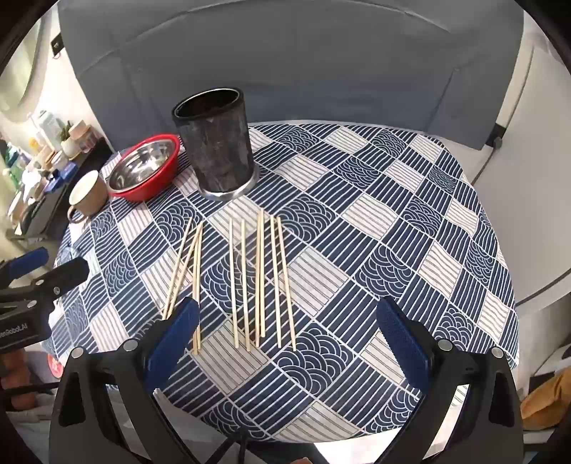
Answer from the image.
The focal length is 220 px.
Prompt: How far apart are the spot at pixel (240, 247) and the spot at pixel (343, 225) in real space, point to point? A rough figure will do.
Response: 159 millimetres.

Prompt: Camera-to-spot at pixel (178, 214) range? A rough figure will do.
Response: 350 millimetres.

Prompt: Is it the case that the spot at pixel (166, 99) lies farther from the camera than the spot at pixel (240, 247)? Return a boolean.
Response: True

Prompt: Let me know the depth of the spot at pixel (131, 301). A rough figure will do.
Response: 271 millimetres.

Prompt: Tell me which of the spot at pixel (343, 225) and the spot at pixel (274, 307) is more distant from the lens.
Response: The spot at pixel (343, 225).

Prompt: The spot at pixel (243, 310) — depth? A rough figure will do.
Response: 266 millimetres.

